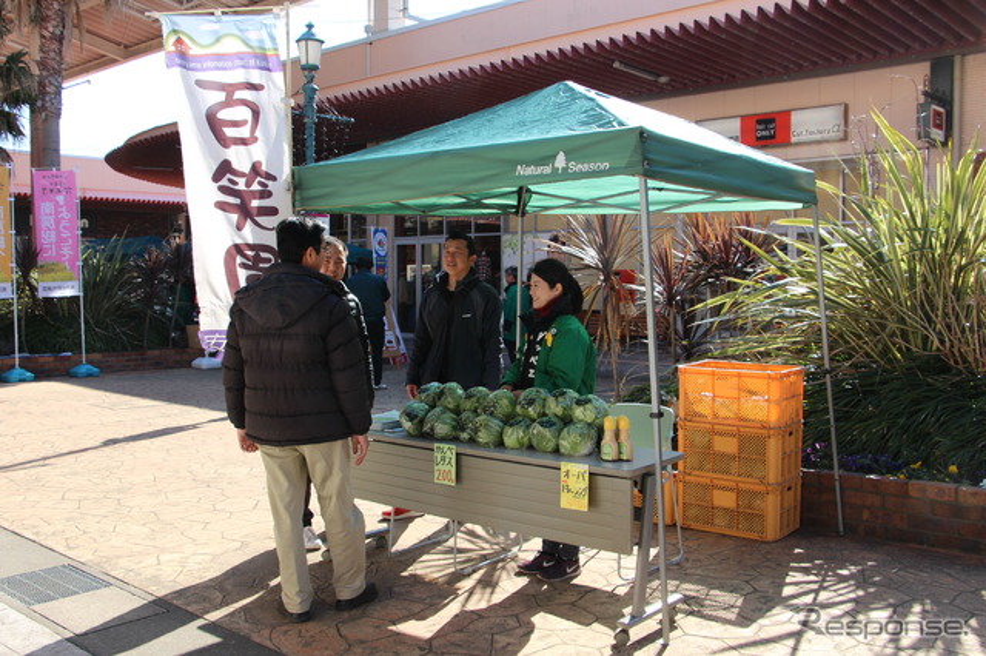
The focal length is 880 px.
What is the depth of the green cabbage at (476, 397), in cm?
457.4
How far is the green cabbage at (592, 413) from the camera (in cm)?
418.0
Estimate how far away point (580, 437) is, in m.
4.055
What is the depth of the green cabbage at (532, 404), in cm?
435.5
